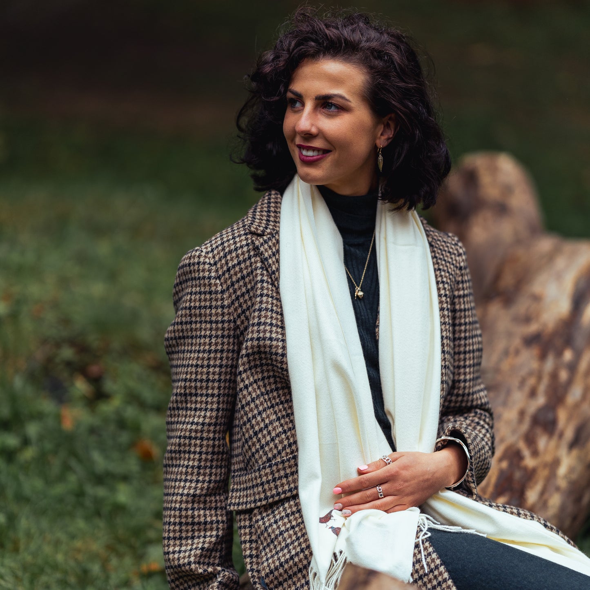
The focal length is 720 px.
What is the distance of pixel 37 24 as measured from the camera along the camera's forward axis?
44.3 ft

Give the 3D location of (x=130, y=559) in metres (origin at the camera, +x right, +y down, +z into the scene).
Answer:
(-0.73, 1.18, 3.23)

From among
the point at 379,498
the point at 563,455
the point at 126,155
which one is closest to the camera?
the point at 379,498

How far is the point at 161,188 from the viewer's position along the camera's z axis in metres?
8.23

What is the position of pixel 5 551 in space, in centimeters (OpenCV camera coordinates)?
(-121, 108, 304)

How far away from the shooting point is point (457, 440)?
223cm

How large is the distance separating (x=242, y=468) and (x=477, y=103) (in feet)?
33.2

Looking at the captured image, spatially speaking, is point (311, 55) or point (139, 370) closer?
point (311, 55)

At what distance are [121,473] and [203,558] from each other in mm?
1776

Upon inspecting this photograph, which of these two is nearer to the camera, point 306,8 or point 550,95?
point 306,8

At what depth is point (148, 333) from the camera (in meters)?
4.53

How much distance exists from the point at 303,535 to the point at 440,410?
25.3 inches

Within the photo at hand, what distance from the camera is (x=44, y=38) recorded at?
13188 millimetres

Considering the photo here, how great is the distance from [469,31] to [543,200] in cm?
748

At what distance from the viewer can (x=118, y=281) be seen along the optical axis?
5.16m

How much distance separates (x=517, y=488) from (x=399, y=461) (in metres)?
1.07

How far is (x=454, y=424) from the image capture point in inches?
90.4

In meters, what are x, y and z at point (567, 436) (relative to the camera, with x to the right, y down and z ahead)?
(1.20, 0.62, 3.20)

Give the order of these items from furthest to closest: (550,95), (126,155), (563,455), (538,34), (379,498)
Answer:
1. (538,34)
2. (550,95)
3. (126,155)
4. (563,455)
5. (379,498)

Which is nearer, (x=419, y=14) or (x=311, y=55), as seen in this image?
(x=311, y=55)

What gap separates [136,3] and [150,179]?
26.2 ft

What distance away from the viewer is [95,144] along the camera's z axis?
31.7ft

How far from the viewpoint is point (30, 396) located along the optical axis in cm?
396
